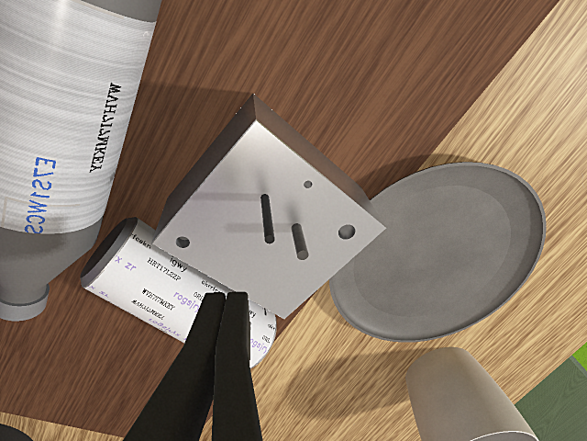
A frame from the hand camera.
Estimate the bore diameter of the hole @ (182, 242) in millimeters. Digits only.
8
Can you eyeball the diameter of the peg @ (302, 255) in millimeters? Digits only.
6
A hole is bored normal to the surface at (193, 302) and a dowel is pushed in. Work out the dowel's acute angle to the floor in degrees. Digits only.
53
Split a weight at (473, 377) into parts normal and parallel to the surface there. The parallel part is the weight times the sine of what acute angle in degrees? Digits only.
83
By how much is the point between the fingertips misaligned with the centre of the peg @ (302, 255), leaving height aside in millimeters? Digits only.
36
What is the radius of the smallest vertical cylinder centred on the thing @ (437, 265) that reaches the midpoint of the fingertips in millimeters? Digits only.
171
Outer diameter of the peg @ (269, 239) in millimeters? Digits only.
5
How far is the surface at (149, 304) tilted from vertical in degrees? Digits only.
87
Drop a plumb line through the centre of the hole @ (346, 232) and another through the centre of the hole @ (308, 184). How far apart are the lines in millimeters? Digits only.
40
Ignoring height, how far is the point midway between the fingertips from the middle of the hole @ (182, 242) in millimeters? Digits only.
29
